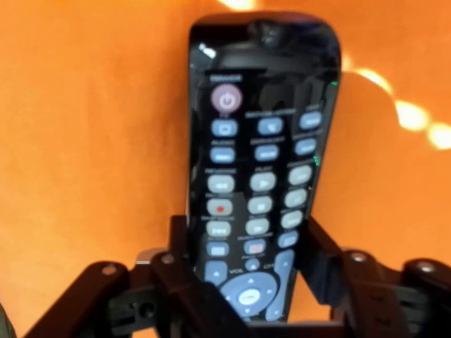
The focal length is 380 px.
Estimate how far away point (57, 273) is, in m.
0.216
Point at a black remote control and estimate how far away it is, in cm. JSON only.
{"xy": [264, 62], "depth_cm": 11.1}
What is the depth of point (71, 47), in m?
0.158
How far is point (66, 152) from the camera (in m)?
0.178
